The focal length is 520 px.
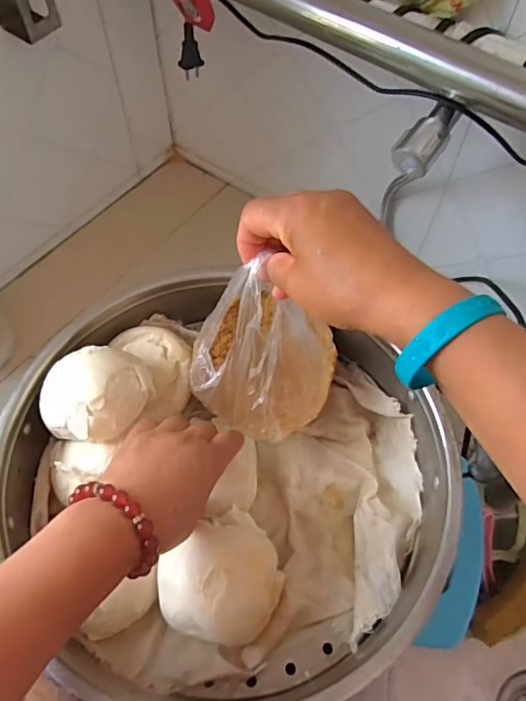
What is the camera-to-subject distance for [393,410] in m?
0.440

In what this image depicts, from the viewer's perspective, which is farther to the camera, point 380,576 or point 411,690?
point 411,690

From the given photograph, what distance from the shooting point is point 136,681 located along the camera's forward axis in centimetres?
36.1

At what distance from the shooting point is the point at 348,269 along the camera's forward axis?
25.8 centimetres

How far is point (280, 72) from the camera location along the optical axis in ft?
2.024

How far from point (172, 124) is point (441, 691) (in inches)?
32.93

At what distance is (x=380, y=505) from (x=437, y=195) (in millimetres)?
357

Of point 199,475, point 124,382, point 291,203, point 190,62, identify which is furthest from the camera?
point 190,62

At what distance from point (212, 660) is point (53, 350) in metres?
0.264

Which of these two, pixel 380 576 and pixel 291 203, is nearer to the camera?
pixel 291 203

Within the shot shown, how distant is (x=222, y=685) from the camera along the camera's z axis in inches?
14.66

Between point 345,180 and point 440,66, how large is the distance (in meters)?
0.258

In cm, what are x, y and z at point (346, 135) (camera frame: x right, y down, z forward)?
(9.9, -25.4, 61.2)

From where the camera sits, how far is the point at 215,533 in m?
0.380

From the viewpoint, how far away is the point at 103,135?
69.1cm

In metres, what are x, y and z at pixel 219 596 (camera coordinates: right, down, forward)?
(-0.029, 0.166, 0.351)

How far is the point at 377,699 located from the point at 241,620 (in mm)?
216

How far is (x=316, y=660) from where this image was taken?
38.1cm

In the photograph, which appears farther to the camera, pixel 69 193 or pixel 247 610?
pixel 69 193

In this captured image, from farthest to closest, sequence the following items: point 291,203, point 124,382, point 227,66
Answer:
point 227,66
point 124,382
point 291,203

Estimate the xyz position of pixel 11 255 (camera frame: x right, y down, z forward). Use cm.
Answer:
(-33.4, -12.6, 68.9)

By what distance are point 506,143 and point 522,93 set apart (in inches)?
1.69

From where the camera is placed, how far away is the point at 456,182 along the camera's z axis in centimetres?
56.1
